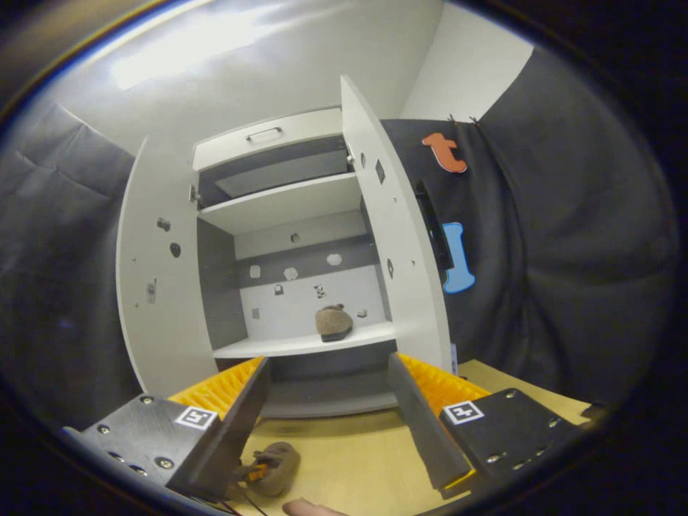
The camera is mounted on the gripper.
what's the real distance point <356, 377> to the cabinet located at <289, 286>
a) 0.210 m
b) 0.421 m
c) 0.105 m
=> b) 0.421 m
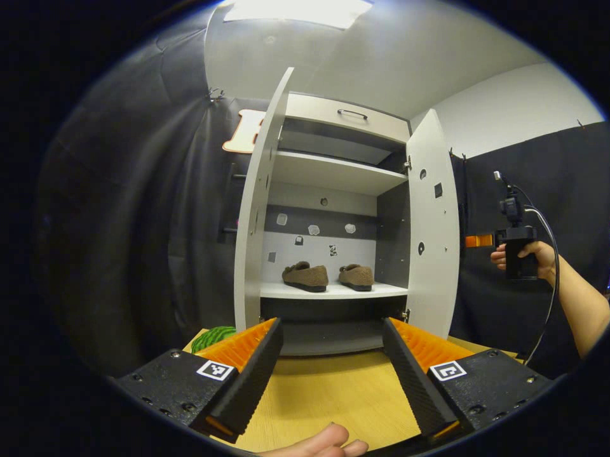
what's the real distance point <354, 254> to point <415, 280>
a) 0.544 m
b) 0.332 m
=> b) 0.332 m
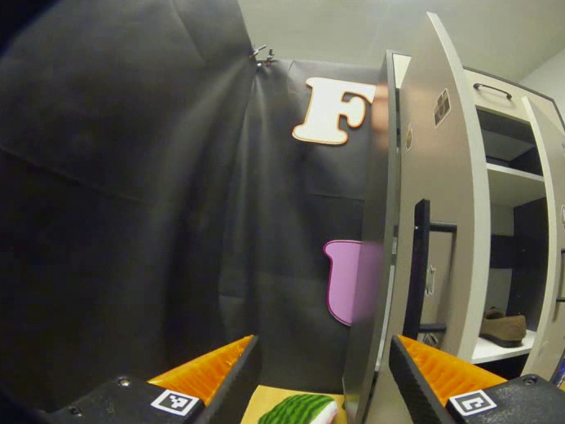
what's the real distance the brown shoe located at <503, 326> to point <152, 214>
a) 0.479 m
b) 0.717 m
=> b) 0.717 m
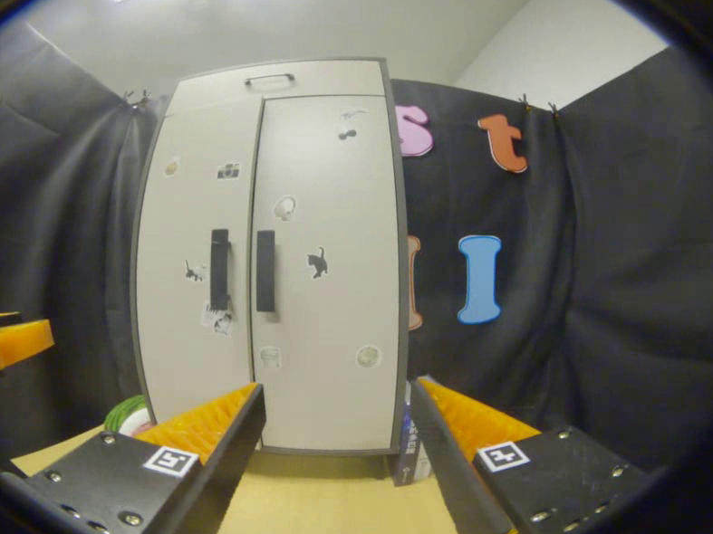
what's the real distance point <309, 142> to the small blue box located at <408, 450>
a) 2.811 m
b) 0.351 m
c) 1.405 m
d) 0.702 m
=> d) 0.702 m
